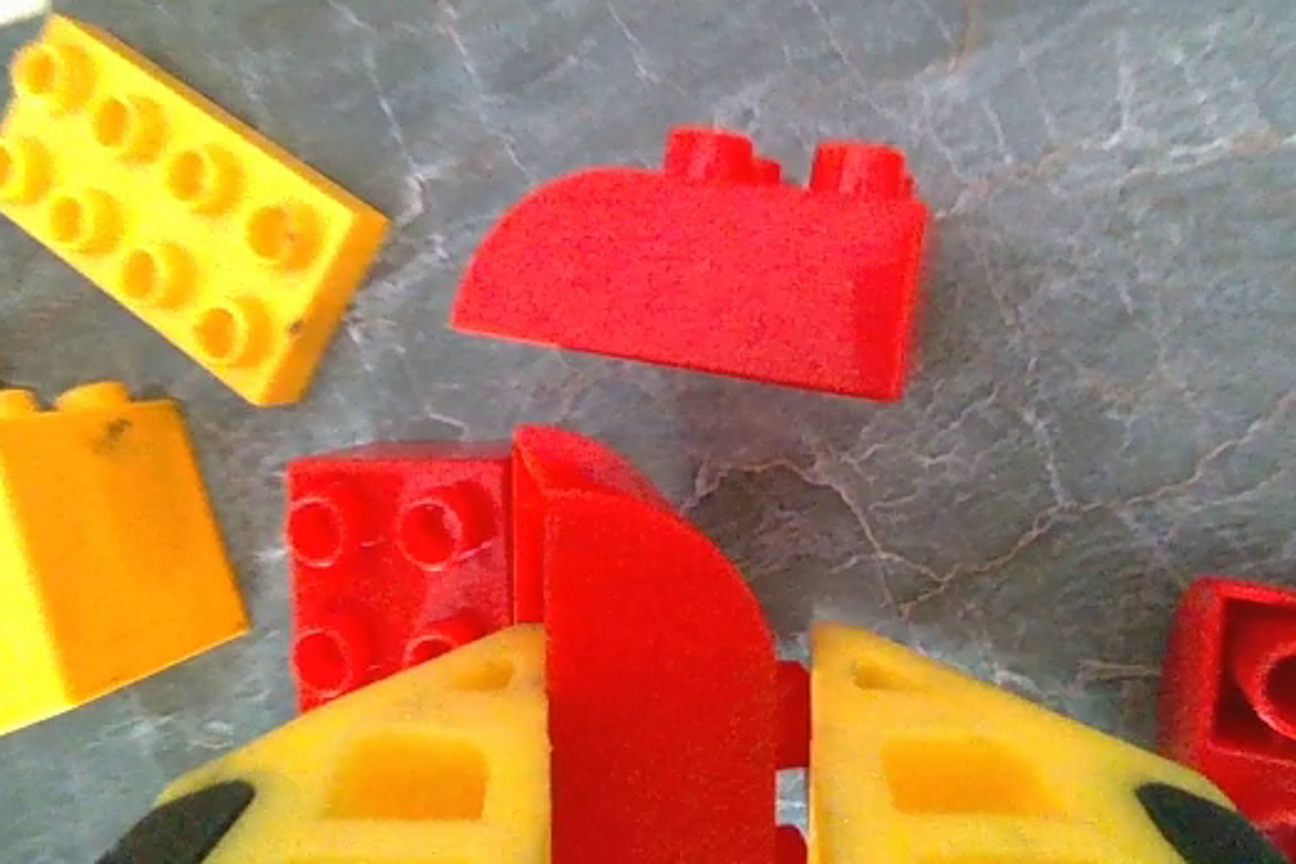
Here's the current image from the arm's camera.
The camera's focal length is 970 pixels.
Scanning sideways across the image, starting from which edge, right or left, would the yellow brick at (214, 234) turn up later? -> Right.
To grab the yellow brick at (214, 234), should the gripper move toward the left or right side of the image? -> Left.
